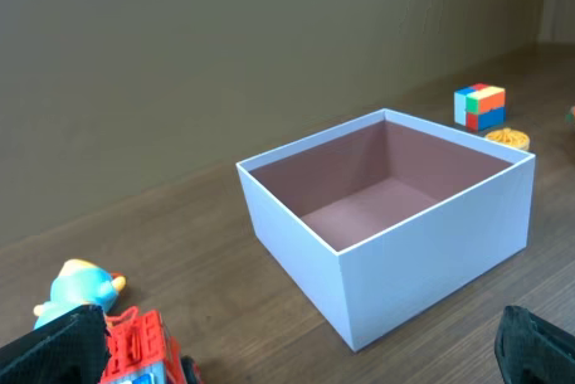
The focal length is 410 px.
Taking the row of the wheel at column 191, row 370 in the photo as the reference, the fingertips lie above it.
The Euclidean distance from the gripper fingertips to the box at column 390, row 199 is 0.38 meters.
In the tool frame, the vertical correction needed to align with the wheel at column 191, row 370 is 0.16 meters down.
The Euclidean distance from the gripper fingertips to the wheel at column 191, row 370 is 0.22 meters.
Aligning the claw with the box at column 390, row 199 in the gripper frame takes 0.10 meters right and 0.15 meters down.
